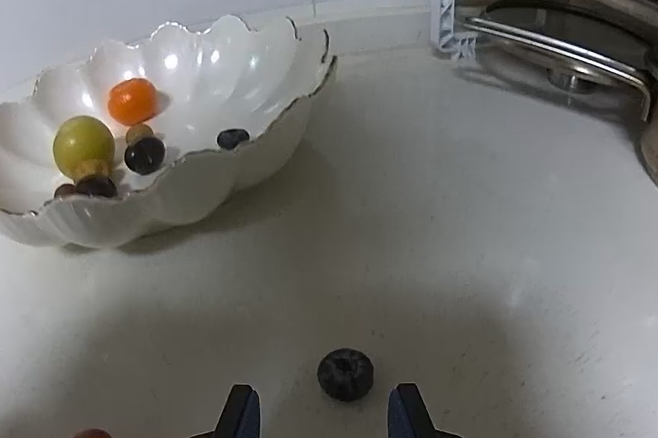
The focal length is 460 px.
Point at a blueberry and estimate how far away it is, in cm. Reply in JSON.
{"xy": [346, 373], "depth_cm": 17.9}
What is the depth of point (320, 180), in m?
0.293
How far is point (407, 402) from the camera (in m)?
0.107
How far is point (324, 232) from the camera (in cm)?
25.8
